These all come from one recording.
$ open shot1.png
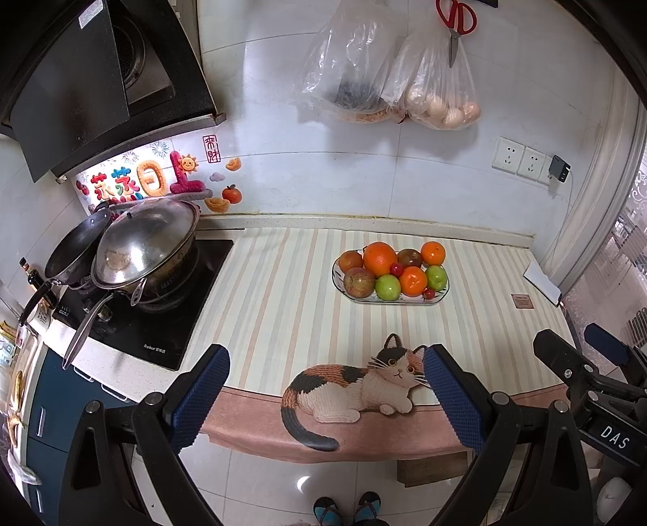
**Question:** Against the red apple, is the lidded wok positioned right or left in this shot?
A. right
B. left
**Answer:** B

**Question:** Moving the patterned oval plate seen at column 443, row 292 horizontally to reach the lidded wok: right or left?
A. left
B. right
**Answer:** A

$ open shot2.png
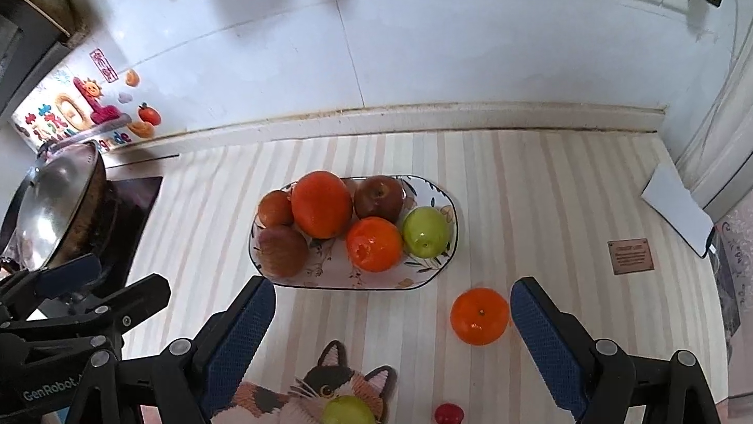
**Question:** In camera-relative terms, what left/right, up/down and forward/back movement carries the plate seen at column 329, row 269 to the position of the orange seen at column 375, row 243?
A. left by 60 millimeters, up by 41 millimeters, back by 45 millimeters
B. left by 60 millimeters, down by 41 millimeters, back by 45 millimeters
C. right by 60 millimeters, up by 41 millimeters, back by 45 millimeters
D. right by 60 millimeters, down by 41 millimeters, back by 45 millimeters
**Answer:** C

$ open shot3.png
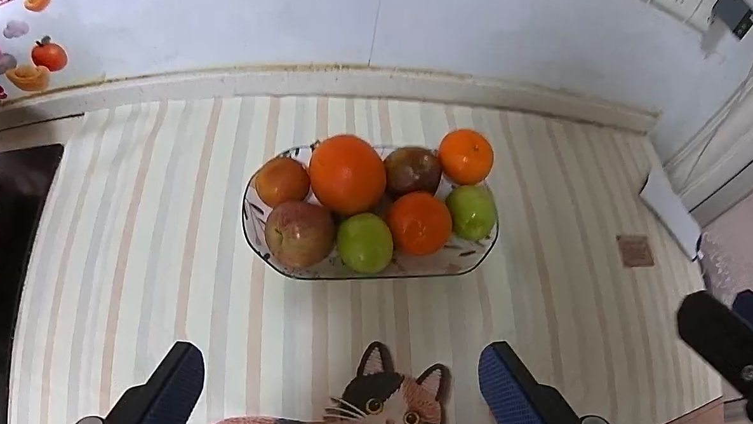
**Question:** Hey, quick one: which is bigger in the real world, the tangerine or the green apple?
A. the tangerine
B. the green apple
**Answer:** A

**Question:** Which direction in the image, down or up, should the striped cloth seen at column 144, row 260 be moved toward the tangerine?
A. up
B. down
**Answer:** A

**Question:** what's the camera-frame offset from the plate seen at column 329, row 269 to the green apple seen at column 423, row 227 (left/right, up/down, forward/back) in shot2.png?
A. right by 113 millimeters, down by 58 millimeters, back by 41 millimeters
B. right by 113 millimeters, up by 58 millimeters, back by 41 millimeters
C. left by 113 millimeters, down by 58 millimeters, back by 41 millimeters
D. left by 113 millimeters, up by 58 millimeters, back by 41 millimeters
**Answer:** B

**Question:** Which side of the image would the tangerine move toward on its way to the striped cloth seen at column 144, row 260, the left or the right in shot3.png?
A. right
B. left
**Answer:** B

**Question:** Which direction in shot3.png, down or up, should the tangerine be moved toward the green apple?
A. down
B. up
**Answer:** A

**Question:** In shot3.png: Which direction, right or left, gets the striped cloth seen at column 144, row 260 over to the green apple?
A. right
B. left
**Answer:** A

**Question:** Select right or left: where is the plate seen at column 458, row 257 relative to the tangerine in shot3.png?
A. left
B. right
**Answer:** B

